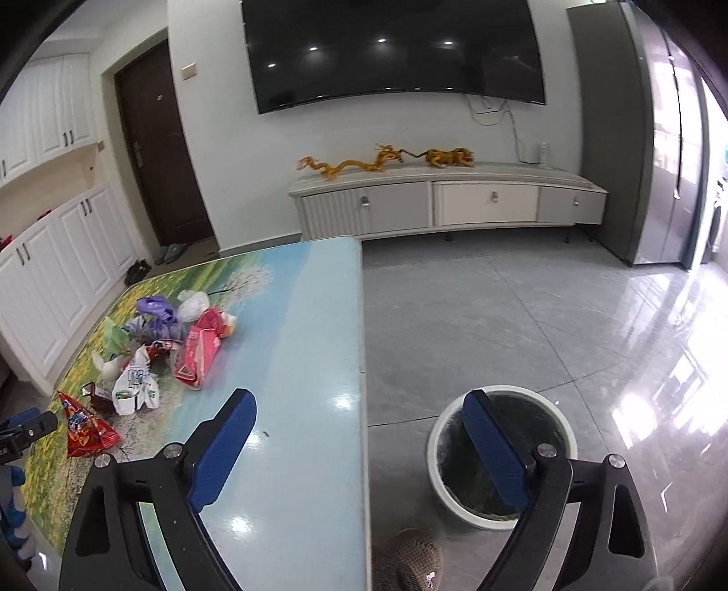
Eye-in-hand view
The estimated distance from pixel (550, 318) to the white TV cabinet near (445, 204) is 696 mm.
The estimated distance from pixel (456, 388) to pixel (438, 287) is 502 mm.
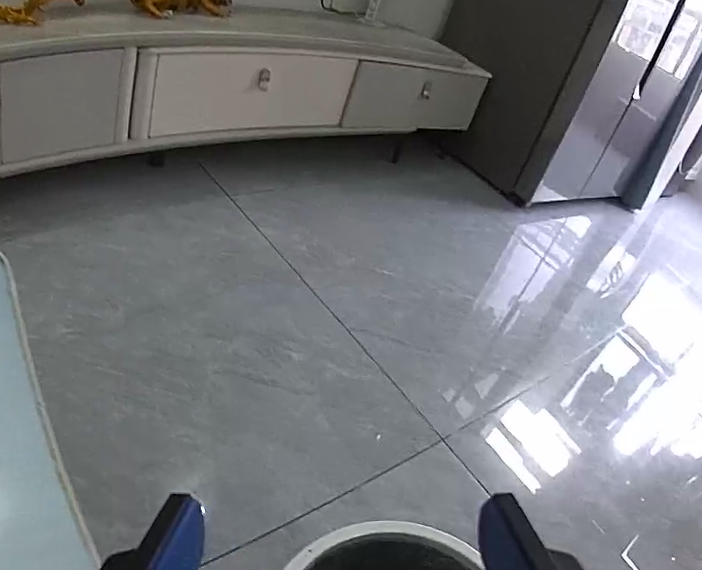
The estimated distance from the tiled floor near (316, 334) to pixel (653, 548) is 803 mm.
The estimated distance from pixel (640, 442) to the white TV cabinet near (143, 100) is 1366 mm.
